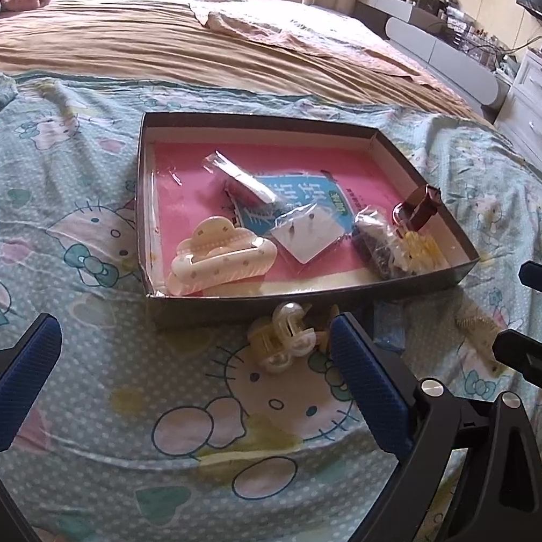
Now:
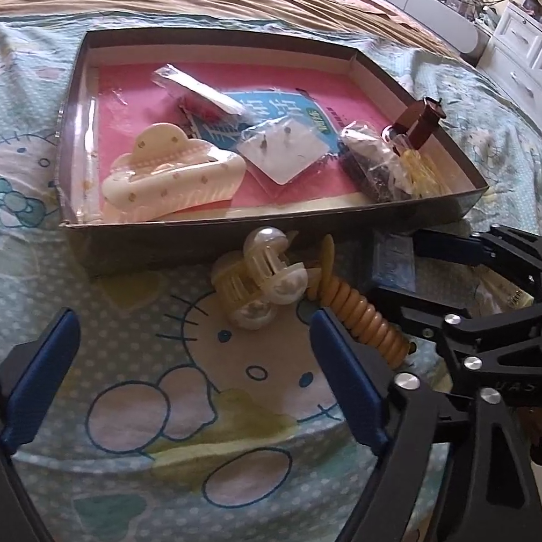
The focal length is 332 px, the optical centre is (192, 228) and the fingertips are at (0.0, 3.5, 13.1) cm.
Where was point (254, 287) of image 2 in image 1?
[278, 343]
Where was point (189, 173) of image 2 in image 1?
[235, 257]
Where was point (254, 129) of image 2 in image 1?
[284, 216]
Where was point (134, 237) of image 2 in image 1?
[196, 306]
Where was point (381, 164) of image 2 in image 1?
[385, 246]
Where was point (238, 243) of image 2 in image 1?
[269, 311]
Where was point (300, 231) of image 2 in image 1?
[313, 304]
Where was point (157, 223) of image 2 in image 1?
[213, 297]
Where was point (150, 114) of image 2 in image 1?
[201, 196]
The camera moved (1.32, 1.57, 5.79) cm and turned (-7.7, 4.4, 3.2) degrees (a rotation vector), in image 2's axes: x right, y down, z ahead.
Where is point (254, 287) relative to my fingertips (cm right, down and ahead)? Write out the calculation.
In image 1: (278, 343)
Lens distortion: small
Corrected for the turn = (278, 343) rotated by (7.7, -4.4, -3.2) degrees = (253, 290)
Disparity in y = 290 - 287 = 3 px, too small to triangulate
Depth: about 13.5 cm
Right of the camera = (x - centre x) * depth / focal length = (254 - 192) * 13.5 / 332 = 2.5 cm
Down from the camera = (y - centre y) * depth / focal length = (287 - 228) * 13.5 / 332 = 2.4 cm
From the fingertips = (right, down, depth) - fingertips = (2.5, 2.4, 13.5) - (0.0, 3.5, 13.1) = (2.5, -1.1, 0.4) cm
Between the fingers? maybe
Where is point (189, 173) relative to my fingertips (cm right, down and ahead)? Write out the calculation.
In image 1: (235, 257)
Lens distortion: small
Corrected for the turn = (235, 257) rotated by (7.7, -4.4, -3.2) degrees = (209, 211)
Disparity in y = 211 - 173 = 38 px
Pixels from centre = 211 - 228 = -17 px
Depth = (focal length * move down - pixels from centre * move ahead) / disparity = (332 * 1.57 - (-17) * 5.79) / 38 = (521.24 - (-98.43)) / 38 = 619.67 / 38 = 16.3 cm
Right of the camera = (x - centre x) * depth / focal length = (189 - 192) * 16.3 / 332 = -0.1 cm
Down from the camera = (y - centre y) * depth / focal length = (173 - 228) * 16.3 / 332 = -2.7 cm
From the fingertips = (right, down, depth) - fingertips = (-0.1, -2.7, 16.3) - (0.0, 3.5, 13.1) = (-0.1, -6.2, 3.2) cm
Between the fingers? no
